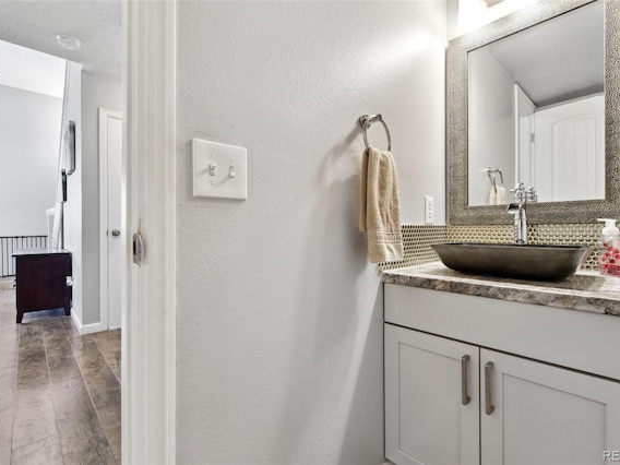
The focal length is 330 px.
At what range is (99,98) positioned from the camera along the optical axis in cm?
300

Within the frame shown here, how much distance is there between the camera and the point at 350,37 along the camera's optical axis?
3.60 feet

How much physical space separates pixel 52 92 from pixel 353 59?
681cm

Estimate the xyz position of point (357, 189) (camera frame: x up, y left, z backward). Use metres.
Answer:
(0.15, -0.16, -1.12)

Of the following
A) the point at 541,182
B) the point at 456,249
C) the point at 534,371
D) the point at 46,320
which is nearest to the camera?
the point at 534,371

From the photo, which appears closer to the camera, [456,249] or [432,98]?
[456,249]

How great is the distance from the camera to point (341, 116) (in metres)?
1.06

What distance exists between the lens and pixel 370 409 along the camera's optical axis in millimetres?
1164

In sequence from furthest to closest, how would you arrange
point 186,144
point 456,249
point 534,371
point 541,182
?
point 541,182, point 456,249, point 534,371, point 186,144

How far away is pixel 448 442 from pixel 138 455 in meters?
0.88

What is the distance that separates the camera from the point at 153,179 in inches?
27.0

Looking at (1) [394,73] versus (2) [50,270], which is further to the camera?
(2) [50,270]

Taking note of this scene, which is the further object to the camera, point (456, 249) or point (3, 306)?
point (3, 306)

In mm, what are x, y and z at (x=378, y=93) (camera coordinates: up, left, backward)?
(511, -253, -1202)

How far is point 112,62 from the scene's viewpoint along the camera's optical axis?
9.09ft

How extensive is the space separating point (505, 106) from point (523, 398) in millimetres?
1261

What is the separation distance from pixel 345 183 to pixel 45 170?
22.1ft

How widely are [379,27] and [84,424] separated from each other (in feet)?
7.06

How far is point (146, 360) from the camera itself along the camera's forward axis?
695 millimetres

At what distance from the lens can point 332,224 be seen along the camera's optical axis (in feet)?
3.41

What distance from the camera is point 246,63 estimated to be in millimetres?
821

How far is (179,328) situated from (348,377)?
2.02 ft

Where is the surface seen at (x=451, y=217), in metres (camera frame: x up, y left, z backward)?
(0.07, -0.71, -1.62)
